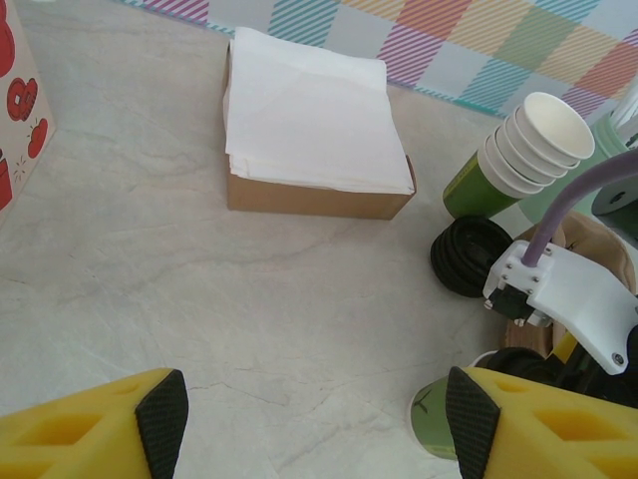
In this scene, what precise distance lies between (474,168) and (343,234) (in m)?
0.173

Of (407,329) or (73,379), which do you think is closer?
(73,379)

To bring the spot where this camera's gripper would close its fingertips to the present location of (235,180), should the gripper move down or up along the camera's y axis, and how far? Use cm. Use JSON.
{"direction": "up", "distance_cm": 9.4}

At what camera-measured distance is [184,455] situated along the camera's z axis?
305 millimetres

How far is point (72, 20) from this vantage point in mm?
475

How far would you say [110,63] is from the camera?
462 mm

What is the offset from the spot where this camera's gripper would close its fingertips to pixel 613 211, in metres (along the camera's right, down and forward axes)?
(0.114, -0.047, 0.055)

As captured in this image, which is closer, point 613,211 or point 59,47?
point 613,211

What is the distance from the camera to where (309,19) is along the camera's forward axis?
56.7 cm

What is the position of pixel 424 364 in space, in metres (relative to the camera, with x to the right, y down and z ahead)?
(0.117, 0.131, 0.412)

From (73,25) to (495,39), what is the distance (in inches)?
23.23

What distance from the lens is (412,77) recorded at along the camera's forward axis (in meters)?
0.654

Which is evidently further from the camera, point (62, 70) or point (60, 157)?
point (62, 70)

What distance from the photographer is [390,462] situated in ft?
1.162

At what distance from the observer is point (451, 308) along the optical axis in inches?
18.05

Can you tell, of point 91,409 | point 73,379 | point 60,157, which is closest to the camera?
point 91,409

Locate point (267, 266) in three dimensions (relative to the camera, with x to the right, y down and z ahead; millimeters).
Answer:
(-47, 27, 406)

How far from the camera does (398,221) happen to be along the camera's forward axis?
496mm

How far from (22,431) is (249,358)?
0.304 m

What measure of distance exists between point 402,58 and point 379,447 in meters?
0.557

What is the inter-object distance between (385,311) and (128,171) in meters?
0.310

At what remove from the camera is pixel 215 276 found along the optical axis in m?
0.382

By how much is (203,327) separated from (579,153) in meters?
0.404

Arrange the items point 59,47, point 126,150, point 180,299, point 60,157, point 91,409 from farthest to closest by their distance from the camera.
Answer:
point 59,47 > point 126,150 > point 60,157 > point 180,299 > point 91,409

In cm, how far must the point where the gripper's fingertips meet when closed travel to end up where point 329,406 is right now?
29.2

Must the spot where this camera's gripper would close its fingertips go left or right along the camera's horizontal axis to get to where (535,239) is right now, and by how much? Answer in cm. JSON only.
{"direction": "right", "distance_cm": 10.8}

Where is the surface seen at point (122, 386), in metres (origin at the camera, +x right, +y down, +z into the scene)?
(-0.039, 0.030, 0.079)
